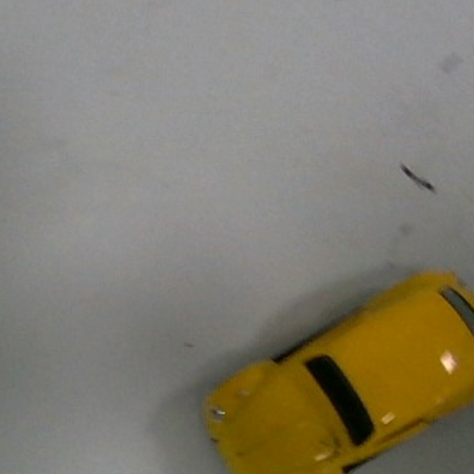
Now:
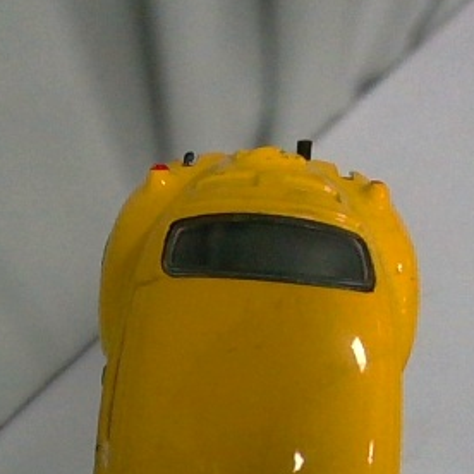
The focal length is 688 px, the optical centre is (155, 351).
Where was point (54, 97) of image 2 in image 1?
out of view
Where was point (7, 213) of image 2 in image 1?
out of view
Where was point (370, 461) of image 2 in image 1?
moved
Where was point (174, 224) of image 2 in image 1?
moved
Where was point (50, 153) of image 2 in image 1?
out of view
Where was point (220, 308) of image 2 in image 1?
moved
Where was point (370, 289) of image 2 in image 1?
moved
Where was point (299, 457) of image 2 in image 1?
moved
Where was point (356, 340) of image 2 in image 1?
moved
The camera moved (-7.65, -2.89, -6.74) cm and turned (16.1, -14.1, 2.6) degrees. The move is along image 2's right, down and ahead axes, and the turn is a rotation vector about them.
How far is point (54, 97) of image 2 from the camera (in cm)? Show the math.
Same point in image 1: out of view, so can't triangulate
Depth by eye ≈ 23.8 cm
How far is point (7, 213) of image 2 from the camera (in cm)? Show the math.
Same point in image 1: out of view, so can't triangulate
Depth by eye ≈ 26.1 cm
